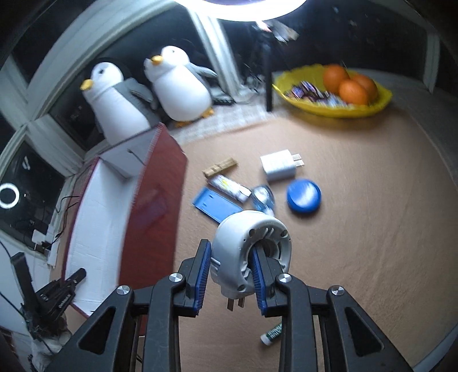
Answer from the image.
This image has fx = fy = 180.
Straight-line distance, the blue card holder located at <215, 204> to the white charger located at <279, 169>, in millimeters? 111 millimeters
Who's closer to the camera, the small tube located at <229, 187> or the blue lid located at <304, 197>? the blue lid
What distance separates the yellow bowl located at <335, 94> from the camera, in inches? 12.2 inches
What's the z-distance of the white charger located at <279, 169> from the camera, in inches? 9.8 inches
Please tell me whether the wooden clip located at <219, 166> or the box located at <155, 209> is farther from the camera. the wooden clip
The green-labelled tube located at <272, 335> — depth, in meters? 0.154 meters
